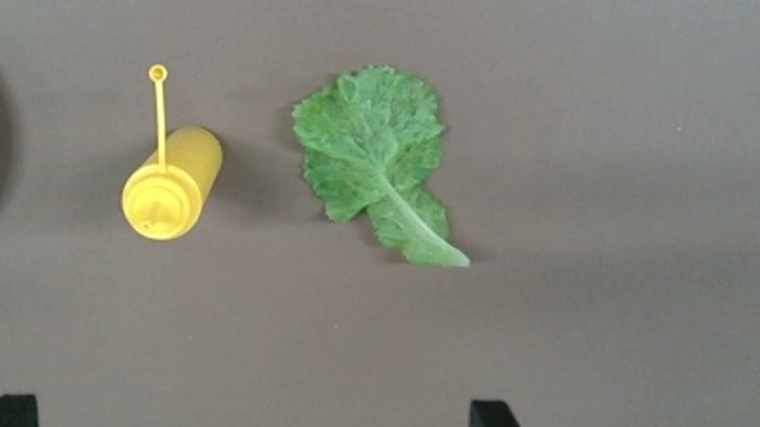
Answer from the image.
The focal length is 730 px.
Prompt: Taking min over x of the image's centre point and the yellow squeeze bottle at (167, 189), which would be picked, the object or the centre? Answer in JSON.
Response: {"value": "the object"}

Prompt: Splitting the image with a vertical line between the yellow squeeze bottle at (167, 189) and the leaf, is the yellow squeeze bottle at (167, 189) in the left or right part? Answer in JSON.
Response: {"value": "left"}

